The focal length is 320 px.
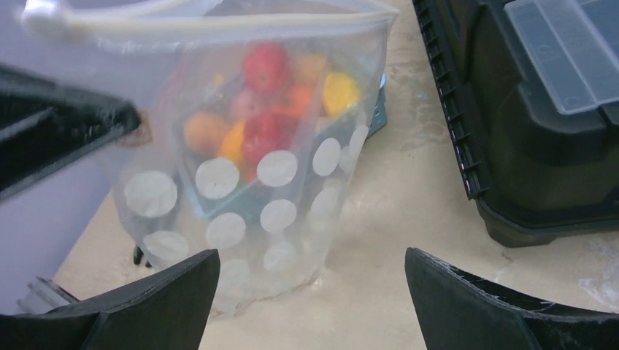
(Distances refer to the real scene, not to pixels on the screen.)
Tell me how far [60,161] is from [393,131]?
38.7 centimetres

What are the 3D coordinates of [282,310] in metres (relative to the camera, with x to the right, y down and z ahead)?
(-0.040, 0.162, 0.390)

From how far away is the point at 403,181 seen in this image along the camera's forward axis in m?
0.413

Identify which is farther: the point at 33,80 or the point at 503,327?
the point at 33,80

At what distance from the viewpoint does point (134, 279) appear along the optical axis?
1.625 ft

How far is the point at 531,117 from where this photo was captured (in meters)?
0.179

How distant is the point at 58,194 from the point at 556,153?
721 millimetres

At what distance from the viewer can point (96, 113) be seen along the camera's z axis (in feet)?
0.502

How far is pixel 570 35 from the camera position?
19.2cm

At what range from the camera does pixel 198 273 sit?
0.389ft

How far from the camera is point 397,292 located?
35.4 centimetres

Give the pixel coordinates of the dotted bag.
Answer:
[255, 182]

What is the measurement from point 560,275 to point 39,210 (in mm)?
767

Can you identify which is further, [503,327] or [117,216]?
[117,216]

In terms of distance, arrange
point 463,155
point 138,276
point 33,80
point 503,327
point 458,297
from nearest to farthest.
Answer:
point 503,327
point 458,297
point 33,80
point 463,155
point 138,276

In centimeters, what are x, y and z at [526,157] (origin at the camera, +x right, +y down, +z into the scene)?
(13.0, -1.3, 19.3)

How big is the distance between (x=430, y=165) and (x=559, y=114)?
238mm

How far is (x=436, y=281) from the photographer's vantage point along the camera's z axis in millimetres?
108
